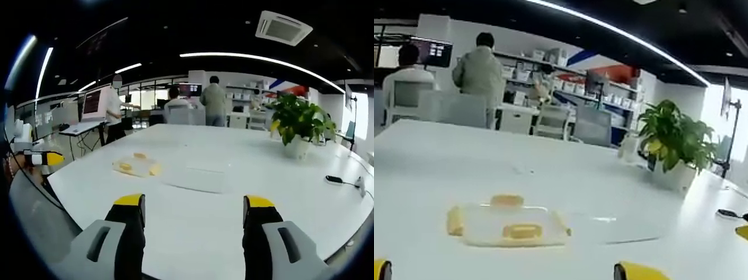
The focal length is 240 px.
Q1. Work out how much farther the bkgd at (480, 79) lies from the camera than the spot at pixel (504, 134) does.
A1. 128.9 cm

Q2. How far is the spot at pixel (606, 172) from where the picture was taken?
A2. 89.5 cm

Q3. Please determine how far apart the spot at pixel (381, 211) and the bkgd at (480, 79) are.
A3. 239.0 cm

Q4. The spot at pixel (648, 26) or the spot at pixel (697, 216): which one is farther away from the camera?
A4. The spot at pixel (648, 26)

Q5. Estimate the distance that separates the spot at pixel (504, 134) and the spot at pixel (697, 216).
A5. 94.0 cm

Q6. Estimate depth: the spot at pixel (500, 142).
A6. 97.6 cm

